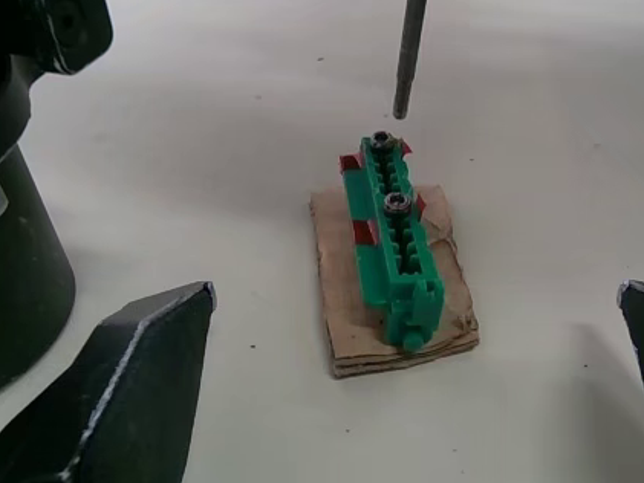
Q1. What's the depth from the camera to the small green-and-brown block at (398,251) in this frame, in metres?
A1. 0.105 m

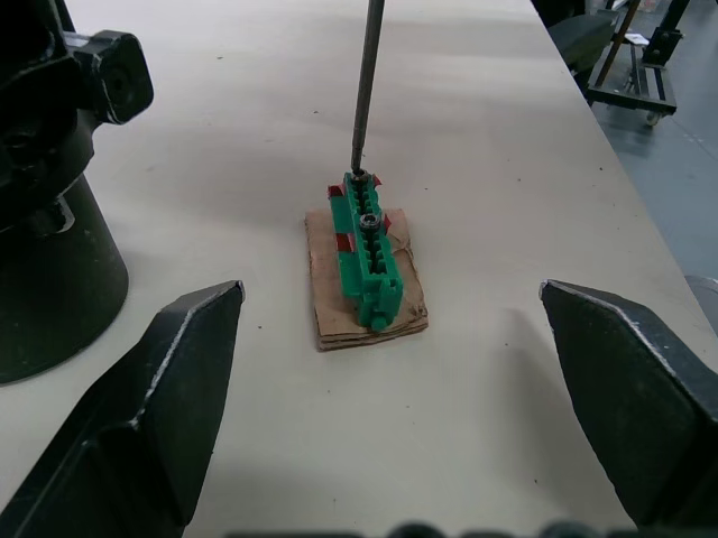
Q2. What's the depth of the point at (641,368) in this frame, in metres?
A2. 0.066 m

